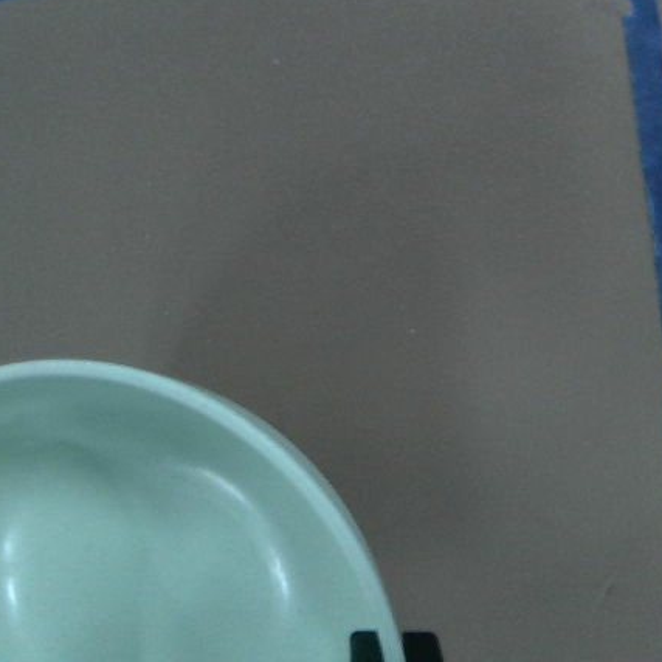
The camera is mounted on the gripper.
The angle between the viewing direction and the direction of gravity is 13°.
